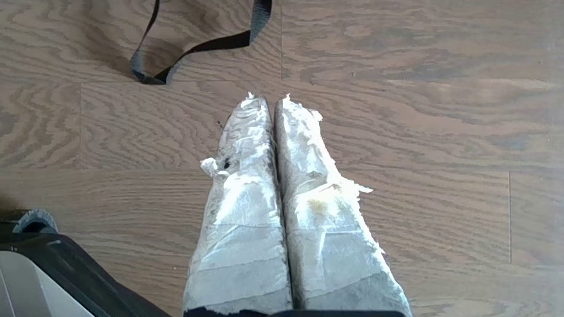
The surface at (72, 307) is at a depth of 343mm.
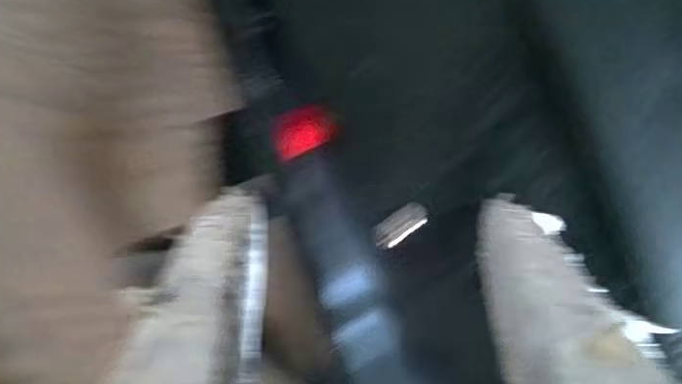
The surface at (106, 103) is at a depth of 374mm.
